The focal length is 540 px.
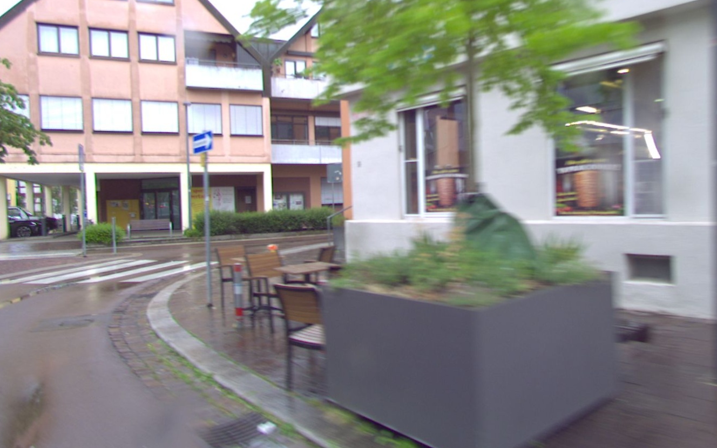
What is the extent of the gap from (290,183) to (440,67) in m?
29.1

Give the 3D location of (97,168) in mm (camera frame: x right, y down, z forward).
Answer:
(-11938, -2527, 26040)

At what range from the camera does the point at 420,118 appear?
893cm

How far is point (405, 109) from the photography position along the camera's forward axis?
932 centimetres

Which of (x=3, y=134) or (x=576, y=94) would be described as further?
(x=3, y=134)

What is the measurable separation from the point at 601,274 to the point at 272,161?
2735cm

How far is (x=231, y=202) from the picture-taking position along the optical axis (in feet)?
101

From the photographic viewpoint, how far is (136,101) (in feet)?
86.8

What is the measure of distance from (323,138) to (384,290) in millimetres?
28019

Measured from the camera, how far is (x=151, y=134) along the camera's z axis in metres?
26.7

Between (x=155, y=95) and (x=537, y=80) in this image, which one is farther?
(x=155, y=95)

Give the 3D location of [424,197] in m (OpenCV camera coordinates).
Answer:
(1.11, -0.44, 8.93)

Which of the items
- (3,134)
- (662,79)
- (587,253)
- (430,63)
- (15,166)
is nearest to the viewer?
(430,63)

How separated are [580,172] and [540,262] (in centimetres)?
395

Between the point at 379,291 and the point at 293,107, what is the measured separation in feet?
77.7

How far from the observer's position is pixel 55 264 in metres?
16.3

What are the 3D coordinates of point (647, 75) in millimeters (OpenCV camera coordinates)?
(3418, -1712, 6052)

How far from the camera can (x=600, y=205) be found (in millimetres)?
6518

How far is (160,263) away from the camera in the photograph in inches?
640

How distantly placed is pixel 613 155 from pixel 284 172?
86.3 feet

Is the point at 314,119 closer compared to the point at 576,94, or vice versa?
the point at 576,94

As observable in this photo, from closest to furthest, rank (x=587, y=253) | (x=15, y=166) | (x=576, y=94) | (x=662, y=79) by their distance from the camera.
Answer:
(x=587, y=253), (x=576, y=94), (x=662, y=79), (x=15, y=166)

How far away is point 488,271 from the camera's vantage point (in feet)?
25.4
